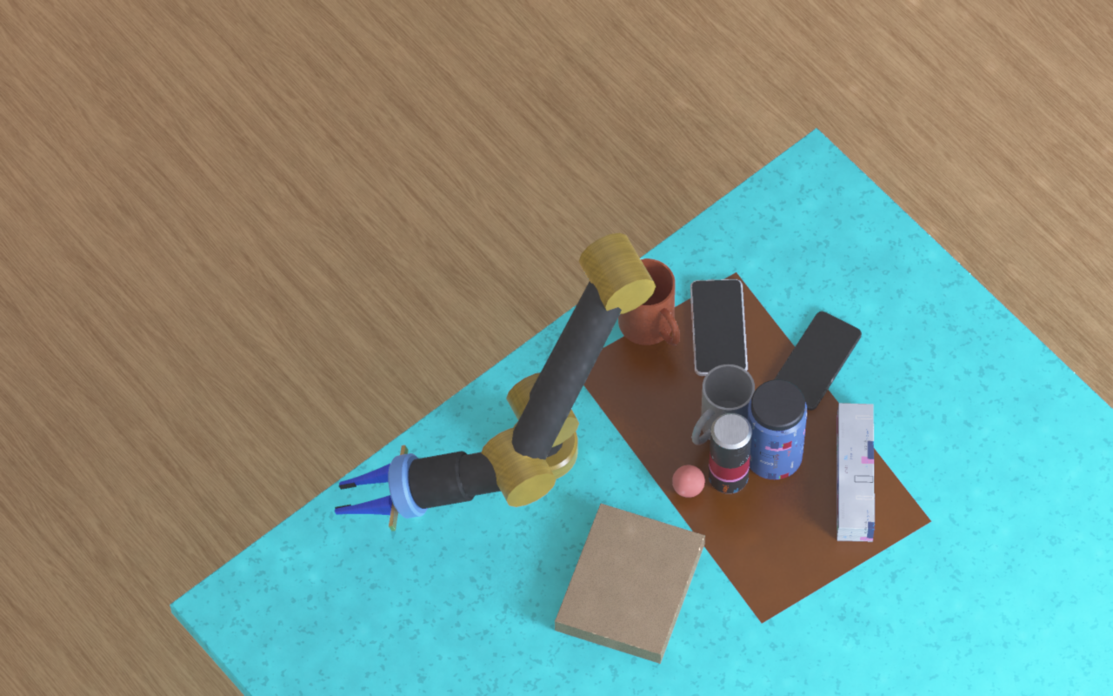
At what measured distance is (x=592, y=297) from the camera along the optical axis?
461.4 cm

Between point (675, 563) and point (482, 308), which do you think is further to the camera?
point (482, 308)

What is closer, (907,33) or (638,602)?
(638,602)

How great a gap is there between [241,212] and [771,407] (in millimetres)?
1326

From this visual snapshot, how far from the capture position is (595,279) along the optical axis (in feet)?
15.121

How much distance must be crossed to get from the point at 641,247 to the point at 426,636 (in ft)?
3.816

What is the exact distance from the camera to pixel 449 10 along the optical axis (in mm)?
6024

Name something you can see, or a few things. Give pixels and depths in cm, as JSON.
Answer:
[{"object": "phone", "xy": [819, 356], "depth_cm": 500.0}]

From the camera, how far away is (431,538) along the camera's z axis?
487.9 cm

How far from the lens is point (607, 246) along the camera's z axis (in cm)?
460.8

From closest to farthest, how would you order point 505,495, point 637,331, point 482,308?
point 505,495 → point 637,331 → point 482,308

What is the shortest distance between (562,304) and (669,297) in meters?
0.823

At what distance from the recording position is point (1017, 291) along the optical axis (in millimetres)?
5752

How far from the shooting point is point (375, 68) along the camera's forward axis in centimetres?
597.0

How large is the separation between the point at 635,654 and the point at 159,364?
1218 millimetres

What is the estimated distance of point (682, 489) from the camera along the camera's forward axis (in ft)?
15.999

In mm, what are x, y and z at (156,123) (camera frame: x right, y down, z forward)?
(-639, -359, 5922)

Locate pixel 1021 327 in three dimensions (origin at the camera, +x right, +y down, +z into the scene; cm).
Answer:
(63.1, -2.8, 502.8)
